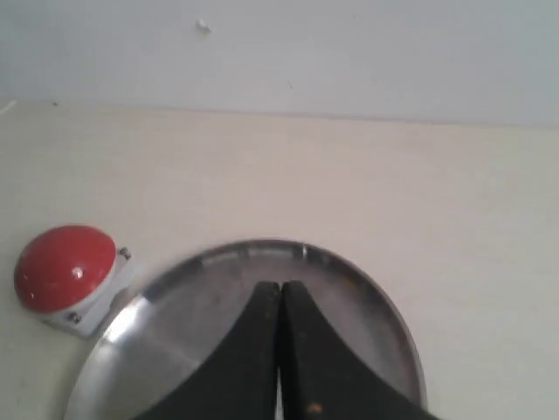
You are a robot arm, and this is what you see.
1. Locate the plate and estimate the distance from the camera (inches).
(348, 289), 13.5 inches
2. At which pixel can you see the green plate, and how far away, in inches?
Not in view
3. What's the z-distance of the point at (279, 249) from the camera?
15.7 inches
